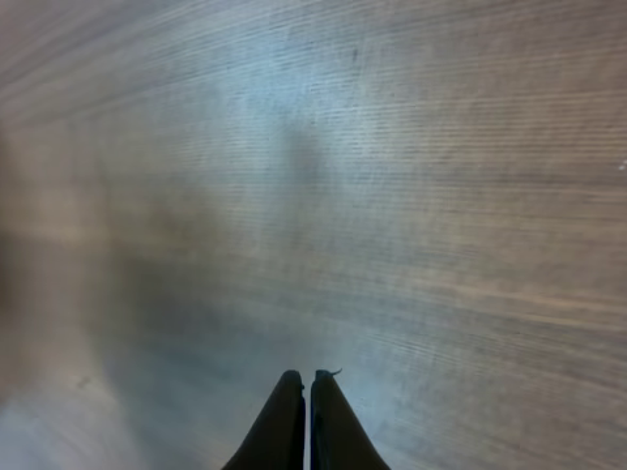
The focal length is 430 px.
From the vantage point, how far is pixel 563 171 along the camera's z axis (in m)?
0.148

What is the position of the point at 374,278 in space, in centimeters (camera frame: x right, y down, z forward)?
(2.8, 2.0, 19.9)

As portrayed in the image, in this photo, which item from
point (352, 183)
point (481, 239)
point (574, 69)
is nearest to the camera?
point (574, 69)

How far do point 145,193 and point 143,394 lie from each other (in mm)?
167

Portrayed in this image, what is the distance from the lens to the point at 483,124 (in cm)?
16.0

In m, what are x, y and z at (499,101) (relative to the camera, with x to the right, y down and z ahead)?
(0.068, -0.049, 0.156)

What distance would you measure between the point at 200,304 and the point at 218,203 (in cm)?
7.2

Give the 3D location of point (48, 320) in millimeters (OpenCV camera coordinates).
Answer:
(-262, 85, 413)

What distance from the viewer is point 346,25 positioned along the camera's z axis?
18.3cm

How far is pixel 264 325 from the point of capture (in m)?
0.245

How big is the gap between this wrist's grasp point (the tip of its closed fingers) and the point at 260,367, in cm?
16.8

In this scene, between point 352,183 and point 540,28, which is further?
point 352,183

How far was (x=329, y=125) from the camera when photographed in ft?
0.645

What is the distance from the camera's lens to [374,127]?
0.185 meters

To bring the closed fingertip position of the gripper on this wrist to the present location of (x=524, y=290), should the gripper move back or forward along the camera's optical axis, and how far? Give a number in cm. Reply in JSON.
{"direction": "forward", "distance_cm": 6.8}

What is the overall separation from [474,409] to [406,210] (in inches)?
3.57

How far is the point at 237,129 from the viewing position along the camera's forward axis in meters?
0.229

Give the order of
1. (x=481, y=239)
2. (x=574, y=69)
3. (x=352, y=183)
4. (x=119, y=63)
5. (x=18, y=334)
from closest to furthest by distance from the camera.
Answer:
(x=574, y=69) → (x=481, y=239) → (x=352, y=183) → (x=119, y=63) → (x=18, y=334)

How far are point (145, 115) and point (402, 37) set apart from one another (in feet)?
0.575

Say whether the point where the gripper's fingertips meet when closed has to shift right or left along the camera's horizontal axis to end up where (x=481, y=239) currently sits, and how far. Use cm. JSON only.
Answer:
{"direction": "right", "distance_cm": 6.8}

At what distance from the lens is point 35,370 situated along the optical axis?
0.457 metres

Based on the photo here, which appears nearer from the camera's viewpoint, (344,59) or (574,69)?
(574,69)

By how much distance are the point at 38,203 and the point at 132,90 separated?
0.594 feet

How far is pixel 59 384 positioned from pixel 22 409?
0.441ft

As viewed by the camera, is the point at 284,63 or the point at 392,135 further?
the point at 284,63

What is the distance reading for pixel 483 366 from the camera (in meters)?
0.178

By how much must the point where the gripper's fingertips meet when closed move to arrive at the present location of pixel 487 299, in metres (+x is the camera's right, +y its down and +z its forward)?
(0.072, -0.009, 0.077)
